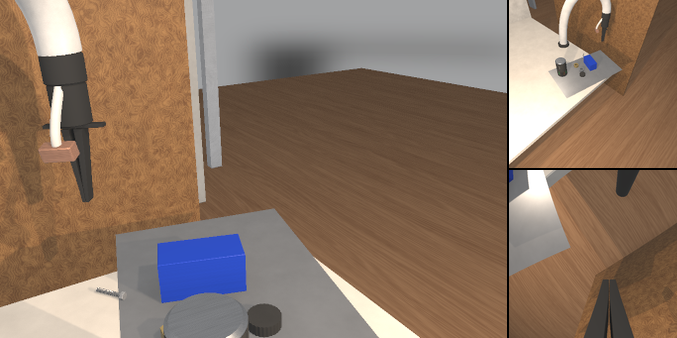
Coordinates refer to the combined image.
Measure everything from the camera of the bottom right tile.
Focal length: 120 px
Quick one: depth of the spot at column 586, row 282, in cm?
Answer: 90.5 cm.
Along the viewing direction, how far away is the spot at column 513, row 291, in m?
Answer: 1.095 m.
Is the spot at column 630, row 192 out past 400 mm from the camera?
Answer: Yes.
